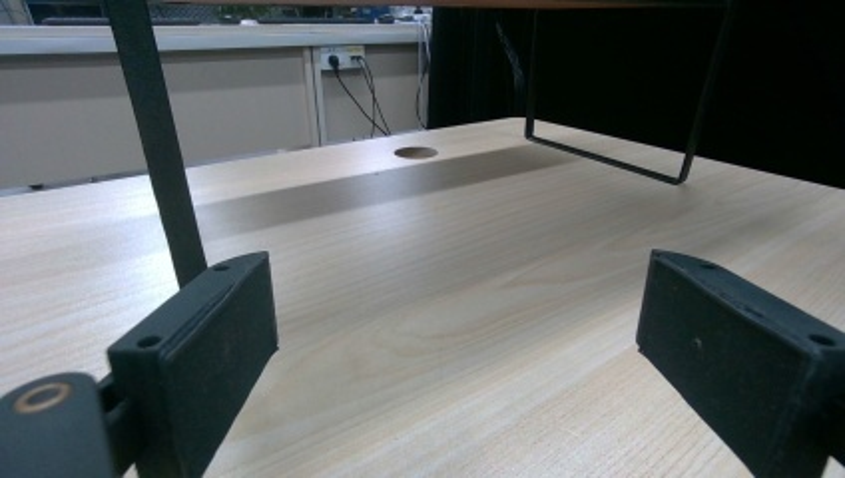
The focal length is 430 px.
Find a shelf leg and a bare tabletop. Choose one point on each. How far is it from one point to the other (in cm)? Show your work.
Shelf leg: pixel (160, 150), depth ≈ 19.0 cm
Bare tabletop: pixel (449, 261), depth ≈ 31.4 cm
Gap in the image plane ≈ 14.6 cm
Depth gap = 31.4 - 19.0 = 12.4 cm
Distance = √(gap in the image plane² + depth gap²) = √(14.6² + 12.4²) = 19.2 cm
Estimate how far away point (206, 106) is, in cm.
124.7
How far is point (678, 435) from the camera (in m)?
0.183
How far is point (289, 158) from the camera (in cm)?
51.2
